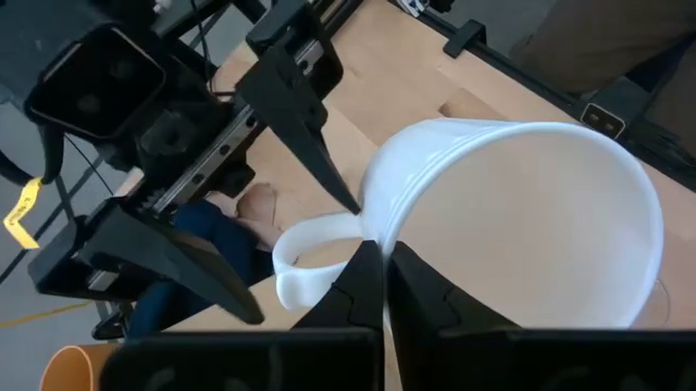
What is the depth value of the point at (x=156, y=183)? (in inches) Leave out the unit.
6.8
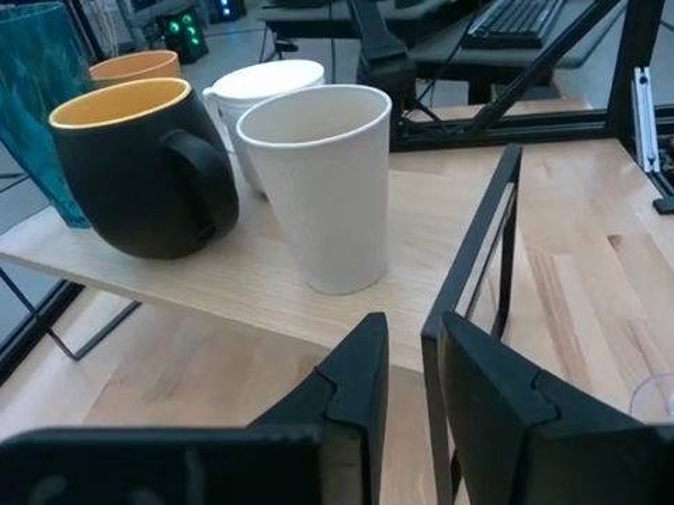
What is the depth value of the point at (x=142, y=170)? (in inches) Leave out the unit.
11.1
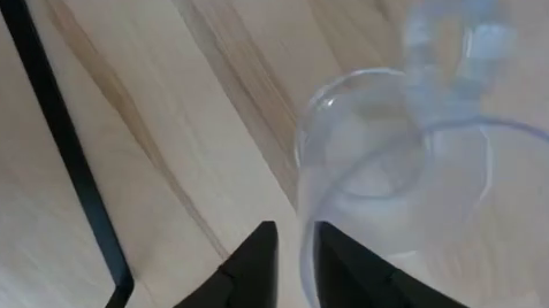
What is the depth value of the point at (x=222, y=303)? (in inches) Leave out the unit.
2.3
